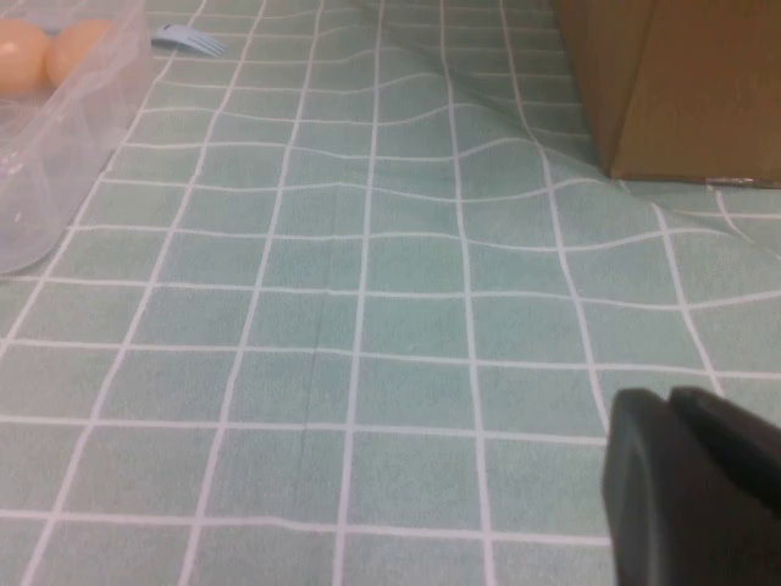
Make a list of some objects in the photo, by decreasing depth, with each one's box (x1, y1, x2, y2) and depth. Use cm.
- light blue fork: [22, 13, 227, 57], 51.9 cm
- orange egg: [46, 20, 110, 87], 43.0 cm
- brown cardboard box: [554, 0, 781, 183], 36.7 cm
- clear plastic container: [0, 0, 154, 275], 33.2 cm

